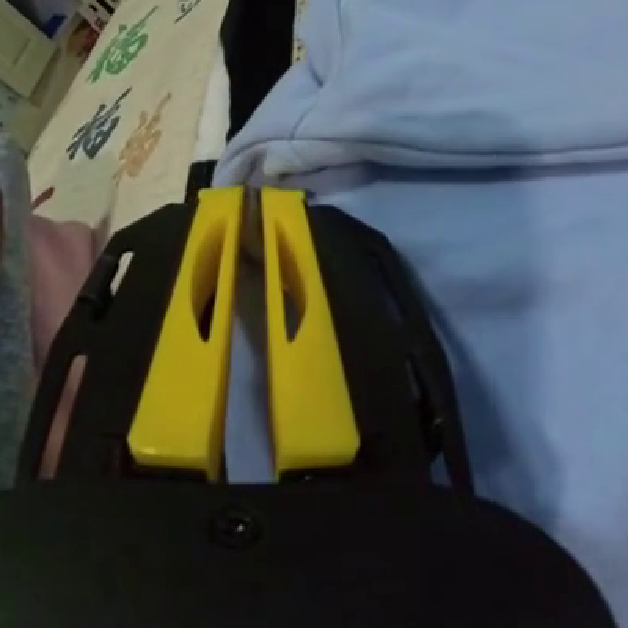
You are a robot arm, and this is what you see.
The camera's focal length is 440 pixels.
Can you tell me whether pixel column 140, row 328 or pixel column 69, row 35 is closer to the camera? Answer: Pixel column 140, row 328
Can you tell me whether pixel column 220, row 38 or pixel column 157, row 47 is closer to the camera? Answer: Pixel column 220, row 38
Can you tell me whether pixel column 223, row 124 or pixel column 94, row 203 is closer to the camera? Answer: Pixel column 223, row 124
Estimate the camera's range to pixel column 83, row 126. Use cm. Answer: Approximately 32.5 centimetres
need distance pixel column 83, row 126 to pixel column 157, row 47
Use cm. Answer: Approximately 9.7 centimetres
